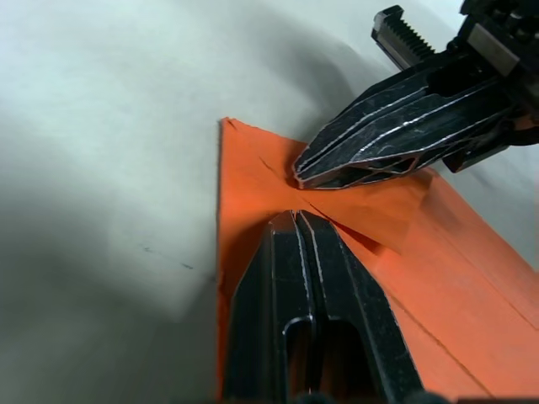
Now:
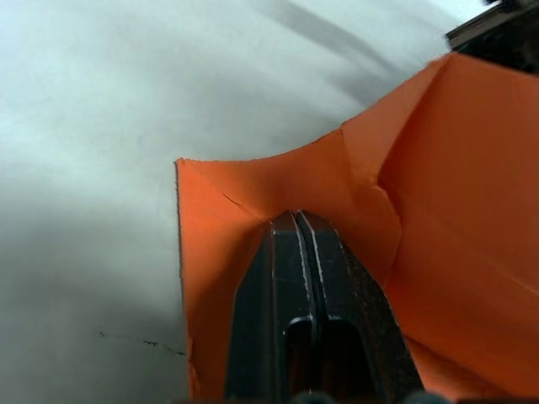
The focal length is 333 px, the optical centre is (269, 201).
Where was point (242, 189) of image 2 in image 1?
[279, 155]
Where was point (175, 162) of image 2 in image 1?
[221, 120]
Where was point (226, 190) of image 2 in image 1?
[265, 153]
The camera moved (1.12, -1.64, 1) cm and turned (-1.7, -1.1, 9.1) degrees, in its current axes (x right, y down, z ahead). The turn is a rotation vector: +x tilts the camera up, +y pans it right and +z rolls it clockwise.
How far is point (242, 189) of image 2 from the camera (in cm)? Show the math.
Same point in image 1: (279, 155)
Lens distortion: small
With the camera's turn undone = (279, 155) rotated by (1.7, 1.1, -9.1) degrees = (277, 143)
Parallax in y = 143 - 189 = -46 px
Pixels from centre = 143 - 201 = -58 px
Depth = (focal length * move down - pixels from centre * move ahead) / parallax = (333 * (-1.64) - (-58) * 1) / (-46) = (-546.12 - (-58)) / (-46) = -488.12 / (-46) = 10.6 cm
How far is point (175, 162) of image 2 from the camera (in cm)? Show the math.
Same point in image 1: (221, 120)
Lens distortion: small
With the camera's turn undone = (221, 120) rotated by (1.7, 1.1, -9.1) degrees = (214, 118)
Parallax in y = 118 - 162 = -44 px
Pixels from centre = 118 - 201 = -83 px
Depth = (focal length * move down - pixels from centre * move ahead) / parallax = (333 * (-1.64) - (-83) * 1) / (-44) = (-546.12 - (-83)) / (-44) = -463.12 / (-44) = 10.5 cm
